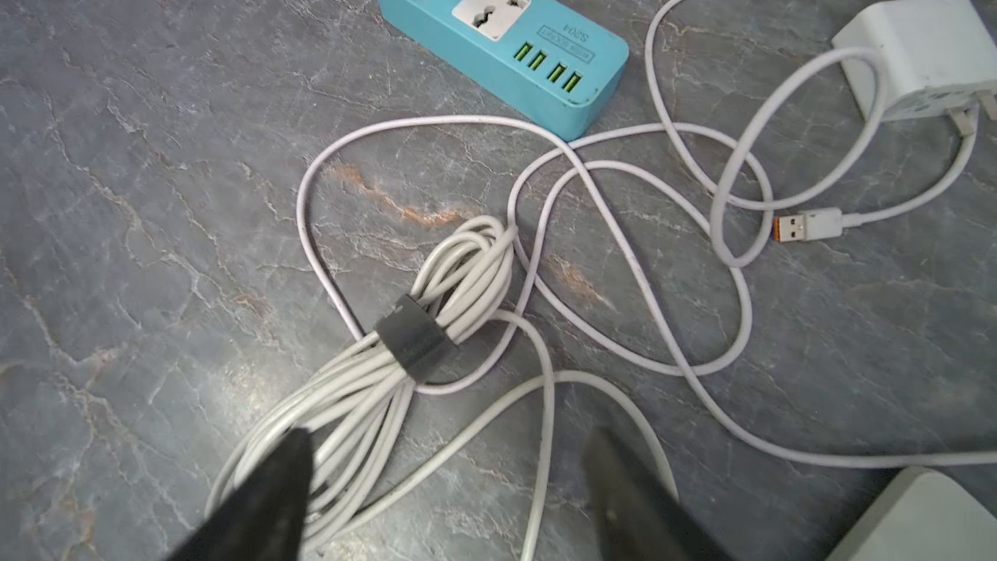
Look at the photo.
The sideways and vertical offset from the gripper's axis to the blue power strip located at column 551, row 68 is 5.5 centimetres right and 6.6 centimetres up.
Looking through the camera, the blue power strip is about 20.9 centimetres away.
